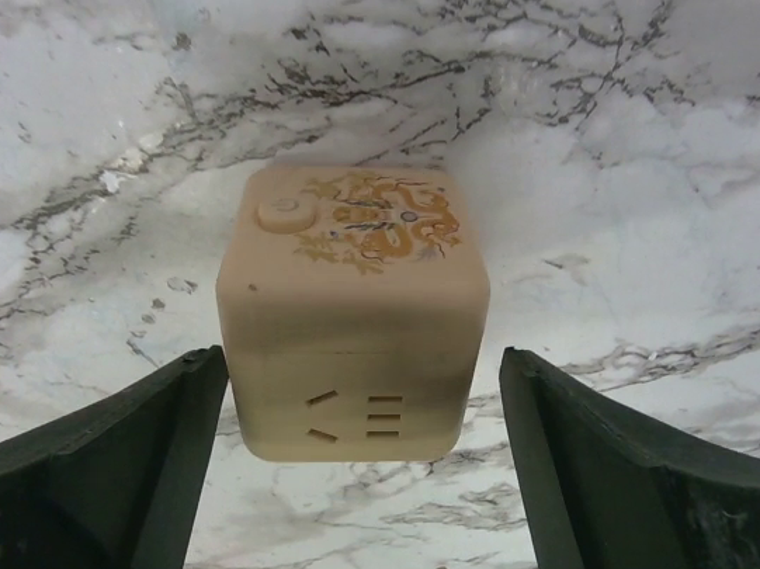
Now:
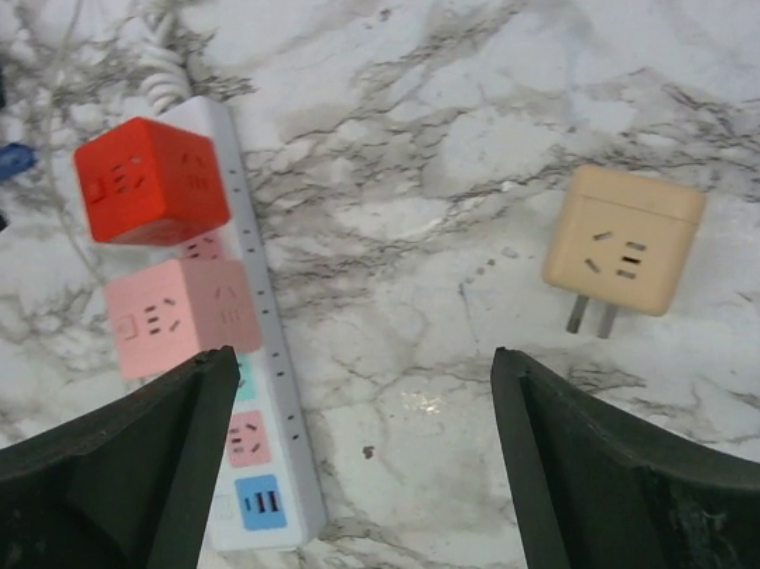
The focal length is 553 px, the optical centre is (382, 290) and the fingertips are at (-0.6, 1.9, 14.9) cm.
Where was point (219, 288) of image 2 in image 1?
out of view
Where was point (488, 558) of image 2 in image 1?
[321, 551]
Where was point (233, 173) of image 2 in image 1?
out of view
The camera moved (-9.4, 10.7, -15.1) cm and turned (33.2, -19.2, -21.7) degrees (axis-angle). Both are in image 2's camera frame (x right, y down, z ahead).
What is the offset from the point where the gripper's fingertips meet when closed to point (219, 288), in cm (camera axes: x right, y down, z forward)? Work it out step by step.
Match in image 1: out of view, so can't triangulate
Depth by eye: about 32.6 cm
Right of the camera = (x - centre x) * depth / focal length = (219 - 382) * 32.6 / 553 = -9.6 cm
Down from the camera = (y - centre y) * depth / focal length = (288 - 290) * 32.6 / 553 = -0.1 cm
Offset = (right, down, depth) - fingertips = (-9.6, -0.1, 32.6) - (-0.6, 1.9, 14.9) = (-9.0, -2.0, 17.7) cm
Between the fingers? no
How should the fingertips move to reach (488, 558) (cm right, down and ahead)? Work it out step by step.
Match in image 1: (321, 551)
Lens distortion: small
With the camera's turn undone = (321, 551) rotated by (-33.2, 19.2, 21.7) degrees = (289, 1121)
Parallax in y = 1121 - 558 = 563 px
Pixels from centre = 1121 - 290 = 831 px
Depth = (focal length * move down - pixels from centre * move ahead) / parallax = (553 * 10.7 - 831 * (-15.1)) / 563 = (5917.1 - (-12548.1)) / 563 = 18465.2 / 563 = 32.8 cm
Right of the camera: about 6.3 cm
Down from the camera: about 16.0 cm
Offset = (right, down, depth) - fingertips = (6.3, 16.0, 32.8) - (-0.6, 1.9, 14.9) = (6.9, 14.1, 17.9) cm
Between the fingers? no
